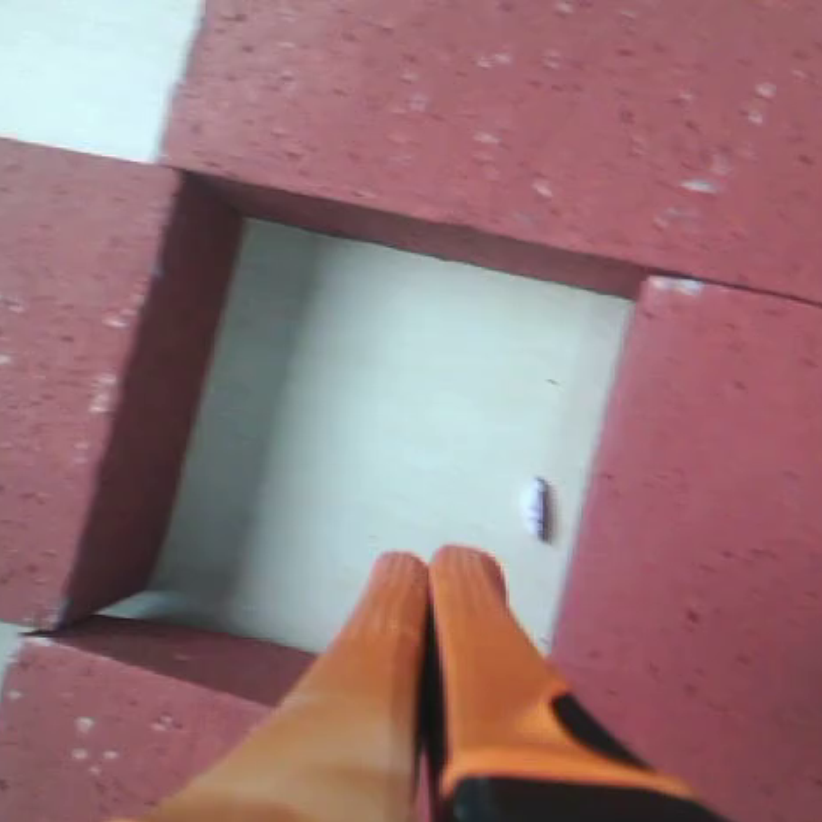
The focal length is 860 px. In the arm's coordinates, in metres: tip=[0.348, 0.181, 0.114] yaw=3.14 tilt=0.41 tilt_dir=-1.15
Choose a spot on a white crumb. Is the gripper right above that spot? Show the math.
White crumb: at (540, 510)
Where the gripper would land: (504, 501)
Gap right in the image ≈ 0.010 m
Gap up in the image ≈ -0.002 m
Image right, in the arm's axes = (cos(yaw), sin(yaw)) = (cos(3.14), sin(3.14)) = (-1.000, 0.002)
Image up, in the arm's axes = (-sin(yaw), cos(yaw)) = (-0.002, -1.000)
Move = gap right × image right + gap up × image up = 0.010 × (-1.000, 0.002) + (-0.002) × (-0.002, -1.000) = (-0.010, 0.002) m
New position = tip + move = (0.348, 0.181) + (-0.010, 0.002) = (0.338, 0.183) m
Length of the move = √((-0.010)² + 0.002²) = 0.010 m
Lined up (within 0.02 m)? 0.010 < 0.02, so yes
